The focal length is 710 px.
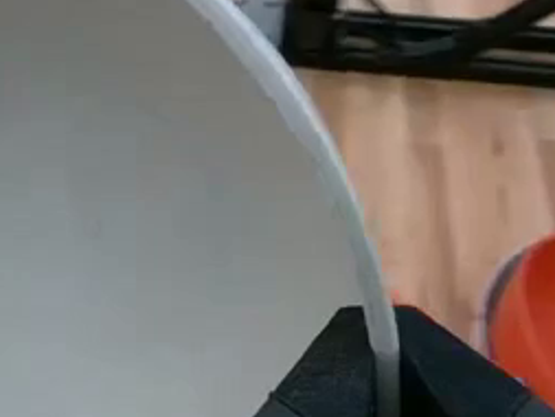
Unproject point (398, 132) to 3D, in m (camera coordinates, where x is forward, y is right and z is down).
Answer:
(0.663, 0.114, -0.071)

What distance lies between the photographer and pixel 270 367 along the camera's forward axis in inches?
4.80

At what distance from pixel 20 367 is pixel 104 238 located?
34 mm

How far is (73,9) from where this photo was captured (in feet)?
0.361

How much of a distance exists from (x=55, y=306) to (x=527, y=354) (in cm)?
32.9

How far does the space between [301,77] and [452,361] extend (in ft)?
2.101

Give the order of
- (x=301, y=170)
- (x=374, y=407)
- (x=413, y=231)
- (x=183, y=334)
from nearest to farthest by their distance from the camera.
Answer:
1. (x=374, y=407)
2. (x=301, y=170)
3. (x=183, y=334)
4. (x=413, y=231)

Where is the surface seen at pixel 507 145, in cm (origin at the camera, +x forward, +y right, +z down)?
(65.7, 21.6, -5.9)

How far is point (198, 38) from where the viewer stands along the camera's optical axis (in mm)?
104

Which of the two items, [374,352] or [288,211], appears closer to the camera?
[374,352]

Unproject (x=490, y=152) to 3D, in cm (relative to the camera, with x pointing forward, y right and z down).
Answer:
(65.0, 19.8, -5.2)

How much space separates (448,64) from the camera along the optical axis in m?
0.703

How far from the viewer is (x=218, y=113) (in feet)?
0.360

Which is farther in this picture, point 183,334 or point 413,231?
point 413,231

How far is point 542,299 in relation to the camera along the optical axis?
0.462 meters

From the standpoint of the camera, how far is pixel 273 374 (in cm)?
12.2

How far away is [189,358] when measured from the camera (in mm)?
132

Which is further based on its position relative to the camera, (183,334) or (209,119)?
(183,334)

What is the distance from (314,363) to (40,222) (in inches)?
2.95

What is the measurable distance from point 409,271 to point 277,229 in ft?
1.547

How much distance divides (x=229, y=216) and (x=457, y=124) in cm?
58.9

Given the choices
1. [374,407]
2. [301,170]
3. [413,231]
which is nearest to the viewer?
[374,407]

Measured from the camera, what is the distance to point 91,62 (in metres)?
0.115
